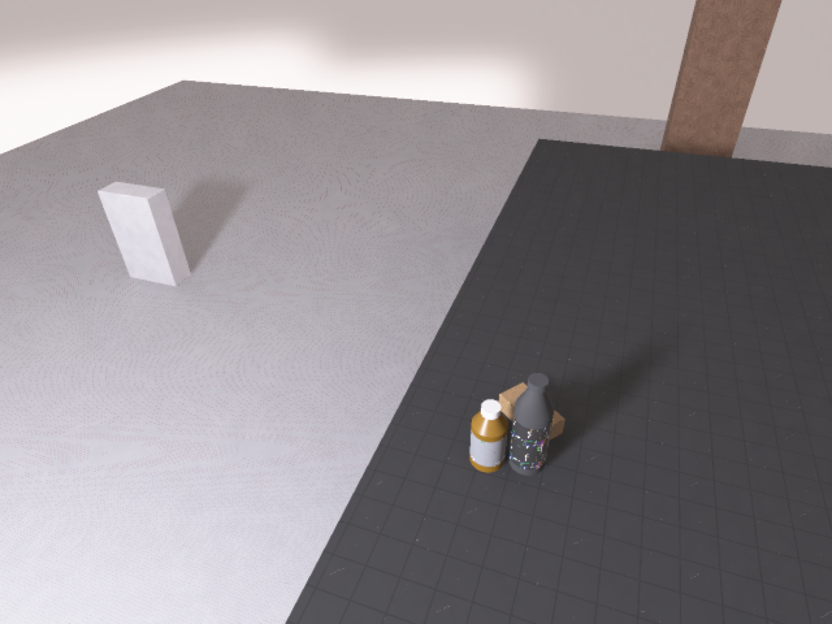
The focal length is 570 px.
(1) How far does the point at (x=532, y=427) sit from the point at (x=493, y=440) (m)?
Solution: 0.07
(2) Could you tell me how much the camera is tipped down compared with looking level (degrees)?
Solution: 37
